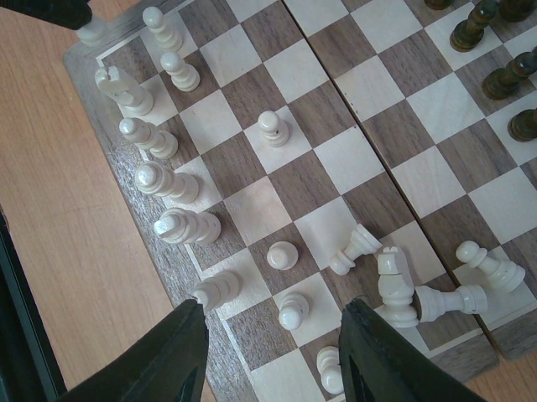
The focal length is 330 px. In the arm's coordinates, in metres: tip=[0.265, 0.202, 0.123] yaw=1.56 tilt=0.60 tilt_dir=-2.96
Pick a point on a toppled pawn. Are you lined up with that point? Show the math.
Toppled pawn: pixel (506, 275)
Spot straight below the gripper: (293, 283)
Offset right in the picture ≈ 0.102 m
Offset up in the picture ≈ 0.007 m
Picture right, in the arm's axes = (cos(yaw), sin(yaw)) = (cos(1.56), sin(1.56)) = (0.011, 1.000)
Picture up, in the arm's axes = (-sin(yaw), cos(yaw)) = (-1.000, 0.011)
Move = offset right * picture right + offset up * picture up = 0.102 * (0.011, 1.000) + 0.007 * (-1.000, 0.011) = (-0.006, 0.102) m
Target = tip + move = (0.265, 0.202) + (-0.006, 0.102) = (0.259, 0.304) m
Distance to move = sqrt((-0.006)^2 + 0.102^2) = 0.102 m
Lined up (within 0.02 m)? 0.102 >= 0.02, so no
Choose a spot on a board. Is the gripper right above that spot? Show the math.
Board: pixel (303, 193)
Spot straight below the gripper: (293, 283)
Offset right in the picture ≈ 0.005 m
Offset up in the picture ≈ 0.050 m
Picture right, in the arm's axes = (cos(yaw), sin(yaw)) = (cos(1.56), sin(1.56)) = (0.011, 1.000)
Picture up, in the arm's axes = (-sin(yaw), cos(yaw)) = (-1.000, 0.011)
Move = offset right * picture right + offset up * picture up = 0.005 * (0.011, 1.000) + 0.050 * (-1.000, 0.011) = (-0.050, 0.006) m
Target = tip + move = (0.265, 0.202) + (-0.050, 0.006) = (0.215, 0.208) m
Distance to move = sqrt((-0.050)^2 + 0.006^2) = 0.050 m
Lined up (within 0.02 m)? 0.050 >= 0.02, so no
